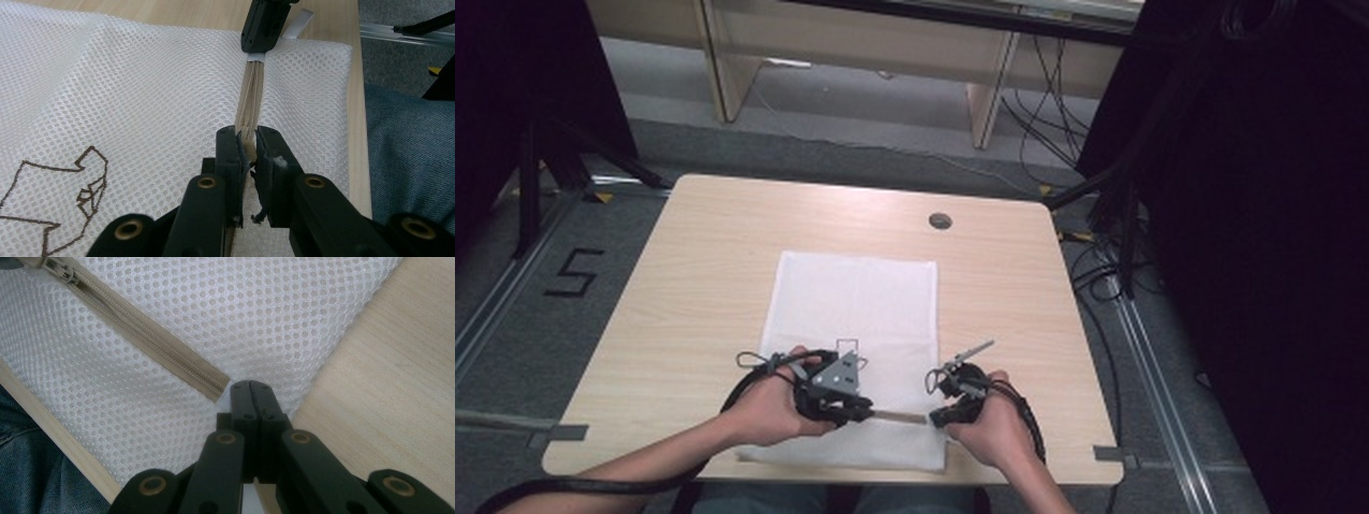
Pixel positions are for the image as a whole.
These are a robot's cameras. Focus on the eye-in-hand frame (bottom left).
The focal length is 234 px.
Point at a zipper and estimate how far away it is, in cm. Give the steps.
Pixel: (150, 341)
Endpoints: (117, 329), (133, 306)
Size in pixels = √((133 - 117)² + (329 - 306)²) = 28 px
Actual size ≈ 1.3 cm
Depth = focal length · actual size / size in pixels = 234 · 1.3 / 28 = 10.9 cm
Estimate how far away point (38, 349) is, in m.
0.119
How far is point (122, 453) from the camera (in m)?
0.113
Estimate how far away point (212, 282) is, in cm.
10.8
